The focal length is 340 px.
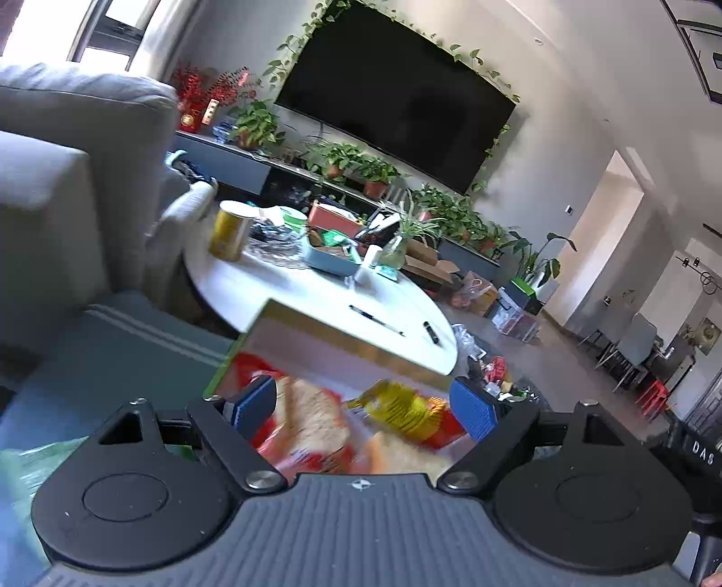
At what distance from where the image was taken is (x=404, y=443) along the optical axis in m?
0.280

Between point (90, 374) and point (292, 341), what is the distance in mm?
202

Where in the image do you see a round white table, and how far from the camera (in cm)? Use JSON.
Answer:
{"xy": [316, 298], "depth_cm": 69.8}

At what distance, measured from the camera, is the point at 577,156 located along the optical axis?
7.692 feet

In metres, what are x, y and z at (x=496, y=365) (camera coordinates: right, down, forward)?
(0.390, 0.180, 0.906)

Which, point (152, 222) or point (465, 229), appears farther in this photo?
point (465, 229)

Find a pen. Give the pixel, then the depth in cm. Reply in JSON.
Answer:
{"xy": [369, 315], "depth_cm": 73.9}

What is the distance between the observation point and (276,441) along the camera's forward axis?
0.212 m

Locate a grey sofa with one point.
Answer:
[68, 181]

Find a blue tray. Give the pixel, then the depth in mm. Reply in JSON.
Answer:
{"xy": [327, 262], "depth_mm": 799}

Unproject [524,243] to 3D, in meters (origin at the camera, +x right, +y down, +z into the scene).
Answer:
(1.348, -0.484, 2.528)

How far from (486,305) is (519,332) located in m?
0.362

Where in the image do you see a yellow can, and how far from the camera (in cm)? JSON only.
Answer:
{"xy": [229, 231], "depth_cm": 62.0}

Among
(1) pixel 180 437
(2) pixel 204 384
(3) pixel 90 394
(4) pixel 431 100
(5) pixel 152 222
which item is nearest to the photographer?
(1) pixel 180 437

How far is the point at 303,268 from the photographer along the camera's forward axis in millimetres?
781

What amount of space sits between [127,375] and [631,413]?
13.091 feet

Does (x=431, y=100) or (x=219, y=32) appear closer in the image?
(x=219, y=32)

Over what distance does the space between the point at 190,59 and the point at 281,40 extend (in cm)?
56.9

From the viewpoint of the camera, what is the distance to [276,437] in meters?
0.213

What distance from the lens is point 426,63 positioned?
1.759 meters

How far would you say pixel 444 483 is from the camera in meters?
0.059

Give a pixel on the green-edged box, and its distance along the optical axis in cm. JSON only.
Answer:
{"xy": [343, 337], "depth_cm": 33.5}

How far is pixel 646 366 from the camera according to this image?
3.016m
